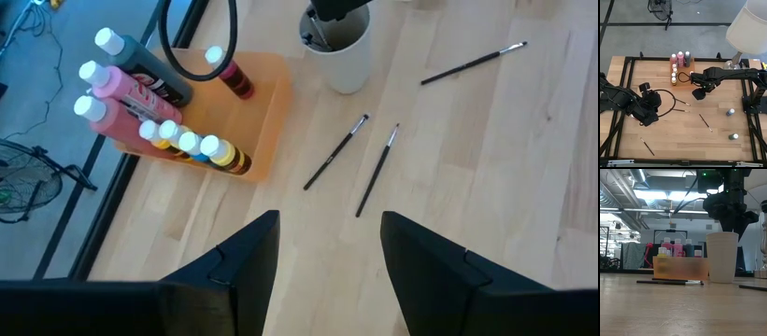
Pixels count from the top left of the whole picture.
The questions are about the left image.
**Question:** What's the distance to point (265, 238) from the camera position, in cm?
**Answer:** 8.1cm.

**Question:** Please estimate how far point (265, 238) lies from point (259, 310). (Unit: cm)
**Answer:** 1.9cm.

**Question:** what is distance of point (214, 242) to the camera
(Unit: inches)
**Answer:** 17.8in.

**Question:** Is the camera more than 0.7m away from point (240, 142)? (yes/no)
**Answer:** No.

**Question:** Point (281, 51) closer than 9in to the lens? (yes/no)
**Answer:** No.

